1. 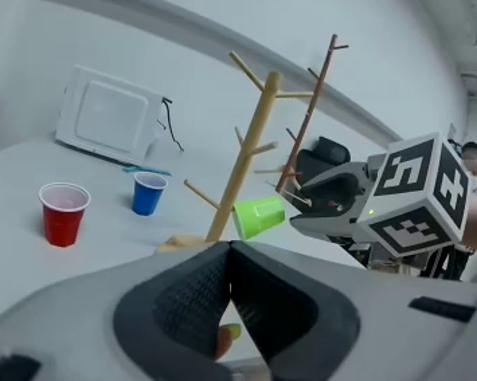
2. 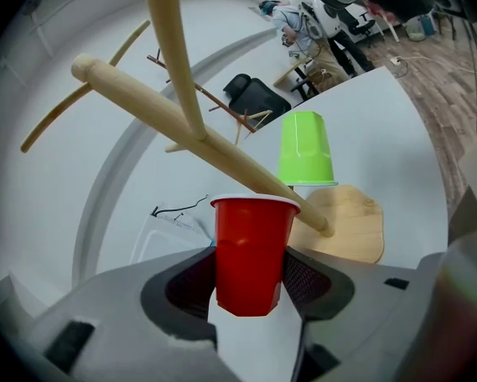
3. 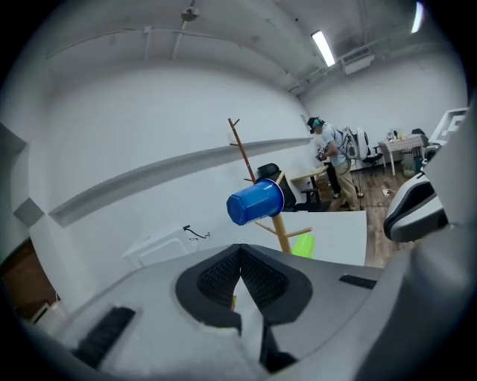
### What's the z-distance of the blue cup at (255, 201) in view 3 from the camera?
6.2 inches

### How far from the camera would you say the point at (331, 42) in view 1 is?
37.1 inches

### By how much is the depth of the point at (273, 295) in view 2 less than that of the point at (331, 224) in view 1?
5.9 inches

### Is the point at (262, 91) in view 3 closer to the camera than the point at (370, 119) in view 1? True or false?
false

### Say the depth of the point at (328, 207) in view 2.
6.9 inches

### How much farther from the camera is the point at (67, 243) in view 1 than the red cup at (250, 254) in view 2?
7.0 inches

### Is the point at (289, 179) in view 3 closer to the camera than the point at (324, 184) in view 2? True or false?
false

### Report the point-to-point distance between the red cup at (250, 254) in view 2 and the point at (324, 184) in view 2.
3.3 inches

